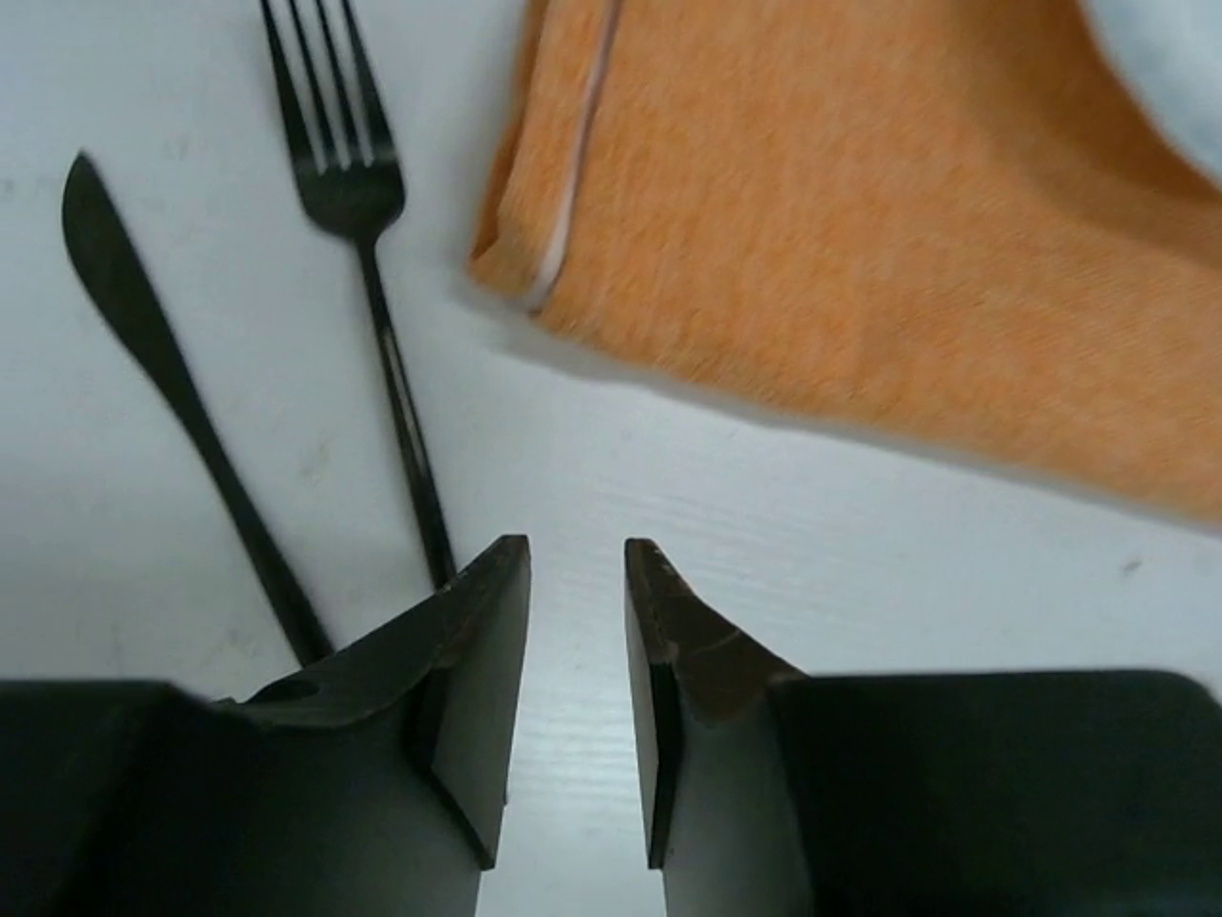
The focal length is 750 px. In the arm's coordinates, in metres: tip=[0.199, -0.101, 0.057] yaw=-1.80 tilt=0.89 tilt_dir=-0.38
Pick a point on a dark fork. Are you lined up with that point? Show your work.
Dark fork: at (350, 186)
Where the gripper would land if lowered straight down: (557, 526)
Offset right in the image ~ -0.052 m
Offset up in the image ~ 0.087 m
Image right, in the arm's axes = (cos(yaw), sin(yaw)) = (cos(-1.80), sin(-1.80)) = (-0.227, -0.974)
Image up, in the arm's axes = (-sin(yaw), cos(yaw)) = (0.974, -0.227)
Move = offset right * image right + offset up * image up = -0.052 * (-0.227, -0.974) + 0.087 * (0.974, -0.227) = (0.097, 0.031) m
Target = tip + move = (0.199, -0.101) + (0.097, 0.031) = (0.296, -0.070) m
Length of the move = sqrt(0.097**2 + 0.031**2) = 0.102 m
Lined up (within 0.02 m)? 0.102 >= 0.02, so no
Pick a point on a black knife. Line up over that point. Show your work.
Black knife: at (104, 256)
Where the gripper would land if lowered straight down: (557, 526)
Offset right in the image ~ -0.109 m
Offset up in the image ~ 0.068 m
Image right, in the arm's axes = (cos(yaw), sin(yaw)) = (cos(-1.80), sin(-1.80)) = (-0.227, -0.974)
Image up, in the arm's axes = (-sin(yaw), cos(yaw)) = (0.974, -0.227)
Move = offset right * image right + offset up * image up = -0.109 * (-0.227, -0.974) + 0.068 * (0.974, -0.227) = (0.091, 0.091) m
Target = tip + move = (0.199, -0.101) + (0.091, 0.091) = (0.290, -0.010) m
Length of the move = sqrt(0.091**2 + 0.091**2) = 0.129 m
Lined up to begin with (within 0.02 m)? 0.129 >= 0.02, so no
